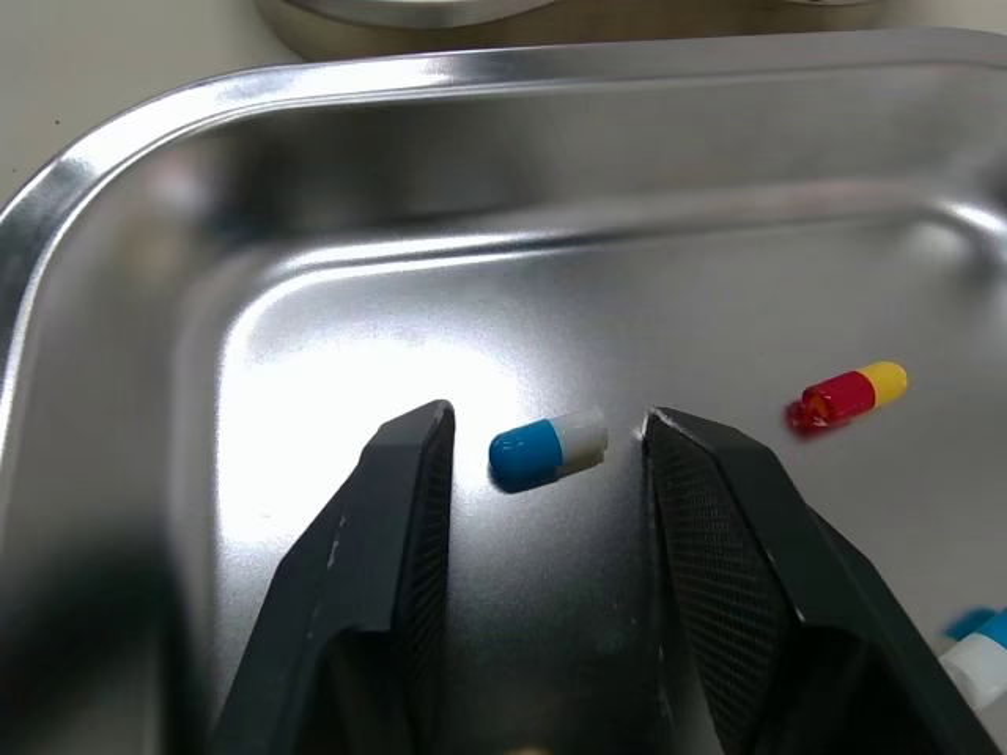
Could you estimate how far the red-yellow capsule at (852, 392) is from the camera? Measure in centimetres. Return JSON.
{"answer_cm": 10.7}
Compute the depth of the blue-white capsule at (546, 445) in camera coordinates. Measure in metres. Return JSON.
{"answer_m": 0.102}
